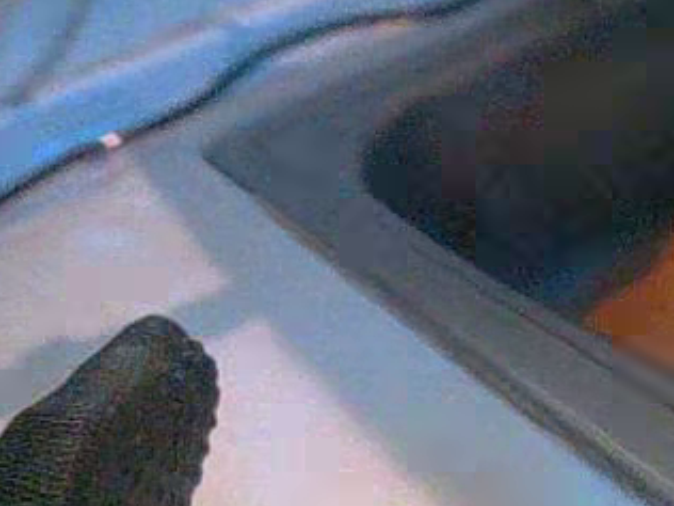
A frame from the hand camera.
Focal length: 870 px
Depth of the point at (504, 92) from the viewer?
46.8 centimeters
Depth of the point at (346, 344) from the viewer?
26.7 centimeters
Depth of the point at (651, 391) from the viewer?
20.6 centimeters
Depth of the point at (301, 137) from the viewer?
42.2 centimeters
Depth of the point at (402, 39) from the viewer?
51.3 centimeters
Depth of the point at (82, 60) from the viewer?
47.6 centimeters
